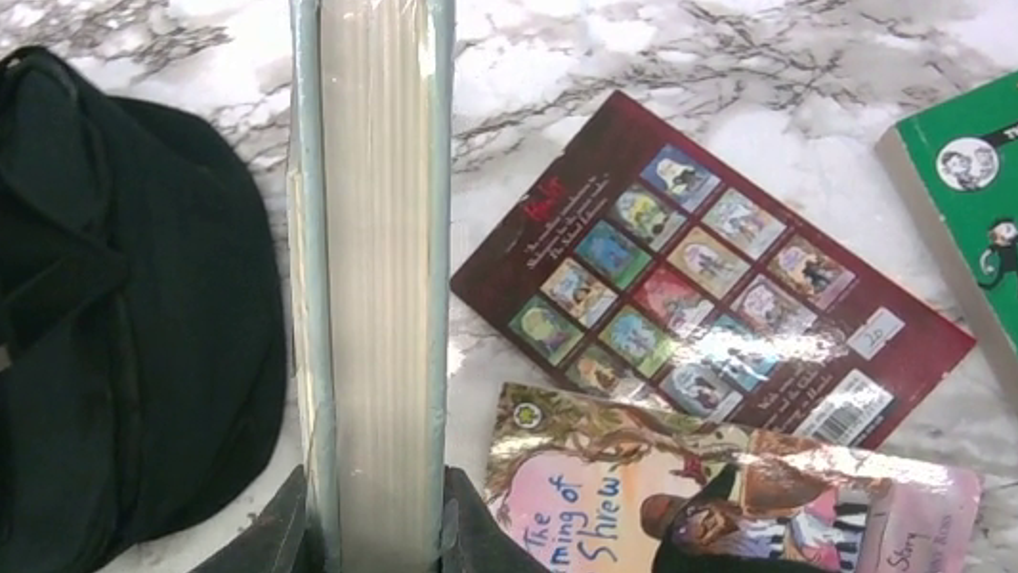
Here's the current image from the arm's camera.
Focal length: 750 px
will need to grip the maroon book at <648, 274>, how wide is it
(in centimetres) Just about 10.8 centimetres.
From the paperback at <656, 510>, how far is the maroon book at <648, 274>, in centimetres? Roughly 11.0 centimetres in a straight line.
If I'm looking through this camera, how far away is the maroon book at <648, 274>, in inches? It's about 13.9 inches away.
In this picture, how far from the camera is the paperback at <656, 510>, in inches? Looks like 13.1 inches.
